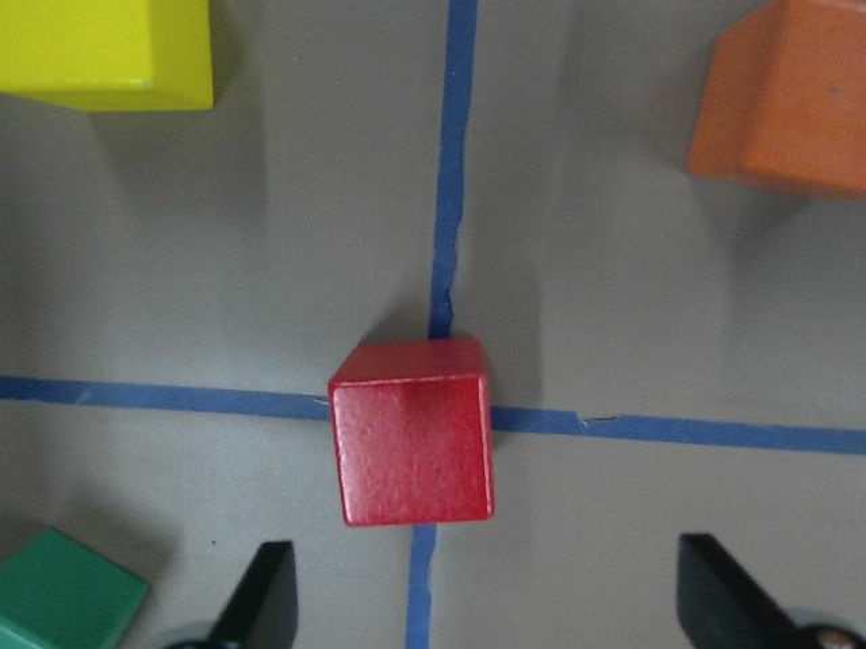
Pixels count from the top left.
If the yellow cube @ <88, 54> tows the red block @ <410, 402> behind it, which way is the pair heading in the image, right or left? Answer in JSON.
Answer:
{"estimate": "left"}
Bucketing x into two bins where bin 0 is the right half, which does the yellow cube @ <88, 54> fall in, column 0 or column 1? Answer in JSON.
Answer:
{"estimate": "column 1"}
If tape were laid horizontally from the left edge of the picture, which would it reach using less tape, the green cube @ <68, 598> or the red block @ <410, 402>? Answer in JSON.
Answer:
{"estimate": "the green cube"}
To move the green cube @ <68, 598> toward the frame edge it is already nearest, should the wrist yaw right or left? Answer in JSON.
Answer:
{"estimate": "right"}
